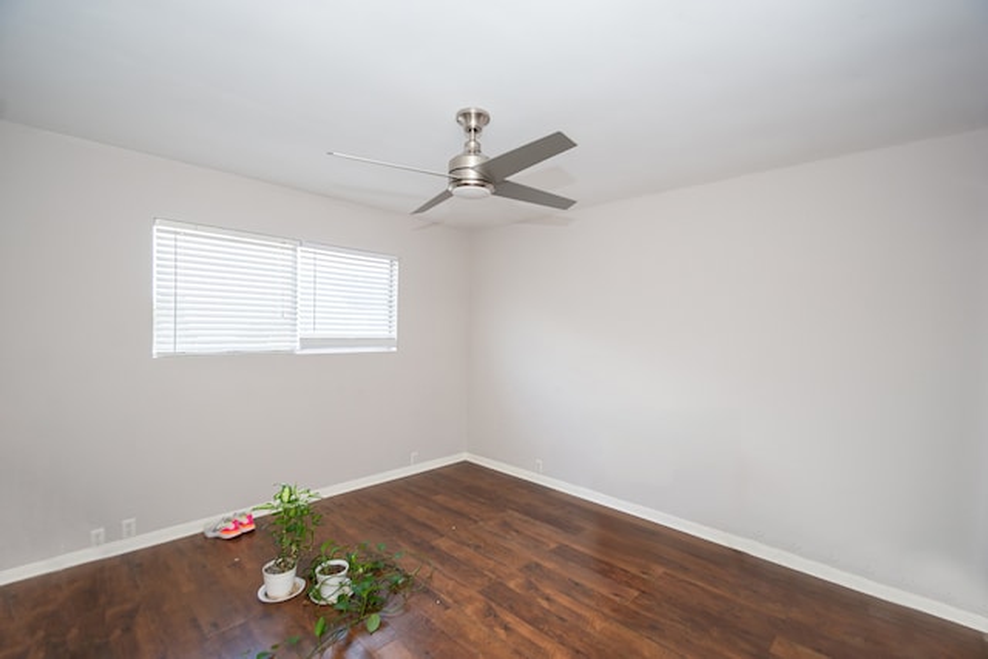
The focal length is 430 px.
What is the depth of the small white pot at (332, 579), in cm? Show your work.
Edges: (332, 559), (332, 604)
True size ≈ 24.6 cm
Size in the image = 604 - 559 = 45 px
Distance from the camera = focal length * true size / size in the image = 430 * 24.6 / 45 = 235.1 cm
